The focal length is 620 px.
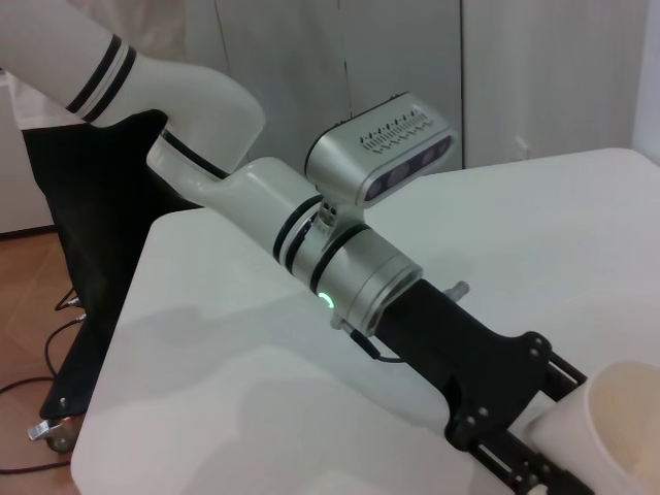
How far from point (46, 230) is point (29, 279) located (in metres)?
0.34

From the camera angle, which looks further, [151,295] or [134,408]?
[151,295]

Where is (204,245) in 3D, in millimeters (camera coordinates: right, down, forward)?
(-143, -3, 674)

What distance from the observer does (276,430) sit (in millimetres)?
441

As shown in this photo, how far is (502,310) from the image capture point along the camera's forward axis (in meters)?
0.54

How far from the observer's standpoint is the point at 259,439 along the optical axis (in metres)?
0.44

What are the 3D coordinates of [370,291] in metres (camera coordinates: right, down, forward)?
(0.020, 0.025, 0.366)

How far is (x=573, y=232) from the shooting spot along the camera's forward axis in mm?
632

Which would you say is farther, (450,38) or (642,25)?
(450,38)

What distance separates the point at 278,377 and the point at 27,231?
90.61 inches

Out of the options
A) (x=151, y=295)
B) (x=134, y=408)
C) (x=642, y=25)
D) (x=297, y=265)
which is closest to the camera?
(x=297, y=265)

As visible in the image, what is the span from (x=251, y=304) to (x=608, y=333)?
0.30 metres

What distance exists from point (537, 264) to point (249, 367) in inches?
11.25

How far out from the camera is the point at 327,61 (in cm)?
148.7

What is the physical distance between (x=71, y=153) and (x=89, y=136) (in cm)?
4.4

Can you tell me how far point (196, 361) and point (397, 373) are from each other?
6.49 inches

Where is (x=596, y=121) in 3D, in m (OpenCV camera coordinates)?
(0.372, -0.184, 0.904)

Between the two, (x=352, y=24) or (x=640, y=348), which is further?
(x=352, y=24)

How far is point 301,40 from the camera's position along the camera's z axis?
145.7 cm

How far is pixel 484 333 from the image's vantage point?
0.36m

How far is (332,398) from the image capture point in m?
0.46

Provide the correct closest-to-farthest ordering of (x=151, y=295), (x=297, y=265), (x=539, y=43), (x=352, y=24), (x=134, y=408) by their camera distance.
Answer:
(x=297, y=265) → (x=134, y=408) → (x=151, y=295) → (x=539, y=43) → (x=352, y=24)

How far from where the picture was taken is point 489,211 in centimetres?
68.4
